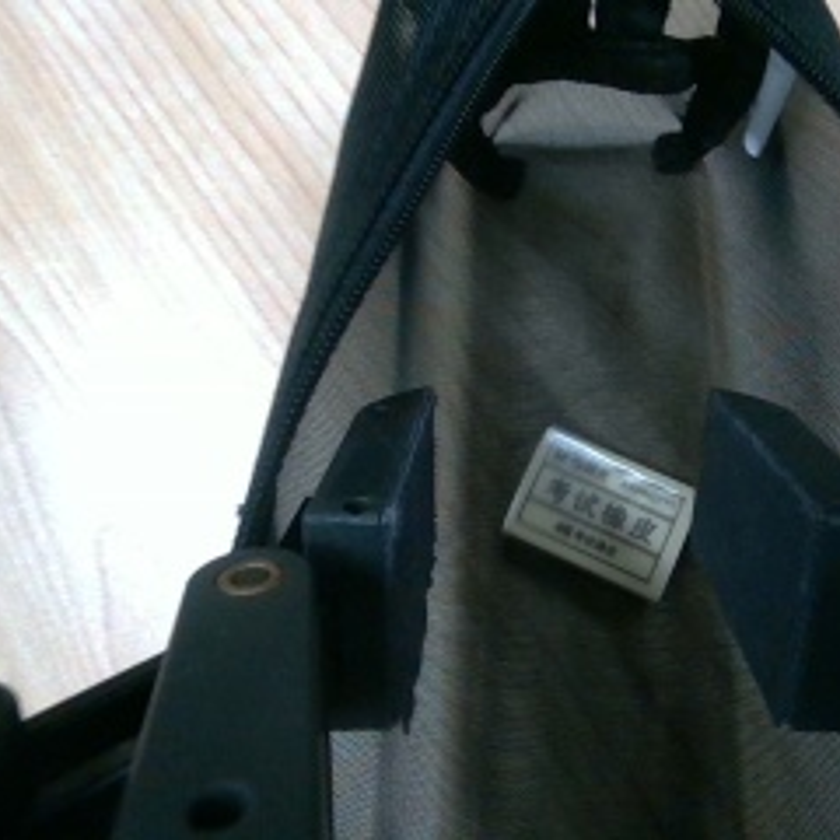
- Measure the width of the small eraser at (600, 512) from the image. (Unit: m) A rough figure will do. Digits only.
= 0.02
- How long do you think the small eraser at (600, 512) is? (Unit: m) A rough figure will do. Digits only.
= 0.03
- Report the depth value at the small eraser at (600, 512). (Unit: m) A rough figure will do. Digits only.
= 0.15
